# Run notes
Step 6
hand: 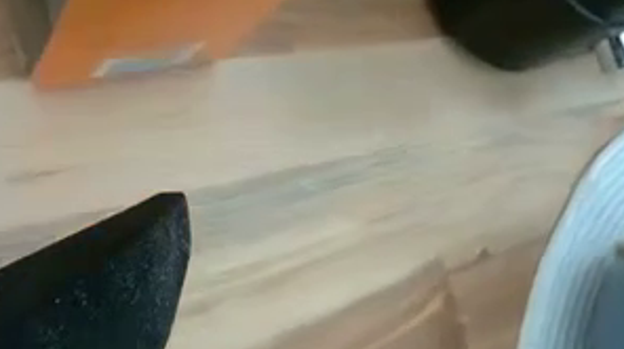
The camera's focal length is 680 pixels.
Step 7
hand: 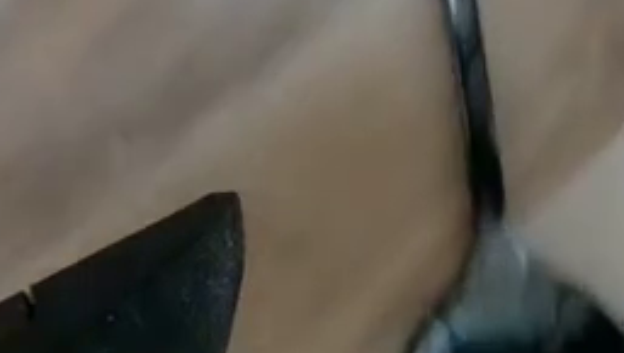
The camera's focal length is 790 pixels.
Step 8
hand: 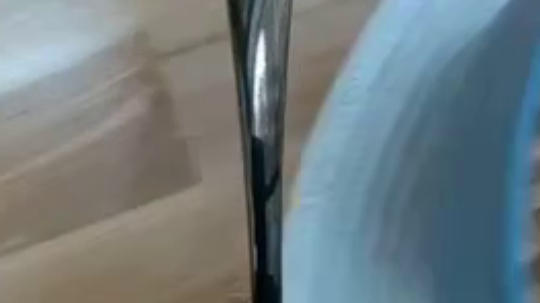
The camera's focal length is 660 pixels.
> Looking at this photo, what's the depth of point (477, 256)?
Around 114 millimeters.
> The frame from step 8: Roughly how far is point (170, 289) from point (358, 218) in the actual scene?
About 53 millimeters, straight-line.
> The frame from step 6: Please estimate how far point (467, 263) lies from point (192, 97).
It comes to 132 millimeters.
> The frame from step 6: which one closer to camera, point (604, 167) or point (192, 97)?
Point (192, 97), it seems.
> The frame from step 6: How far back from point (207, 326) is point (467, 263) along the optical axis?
by 58 millimeters
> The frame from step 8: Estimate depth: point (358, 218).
It's 176 millimeters away.
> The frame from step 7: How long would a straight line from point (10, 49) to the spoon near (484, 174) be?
About 72 millimeters.
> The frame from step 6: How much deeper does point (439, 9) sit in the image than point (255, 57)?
Point (439, 9) is farther by 49 millimeters.
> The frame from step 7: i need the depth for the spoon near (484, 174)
122 millimeters from the camera.
